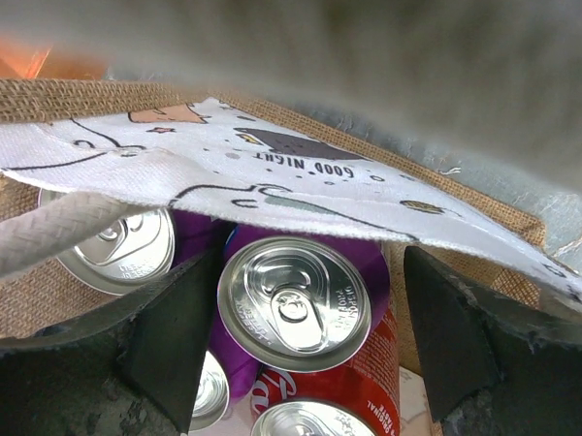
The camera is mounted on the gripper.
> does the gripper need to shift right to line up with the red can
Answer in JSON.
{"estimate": true}
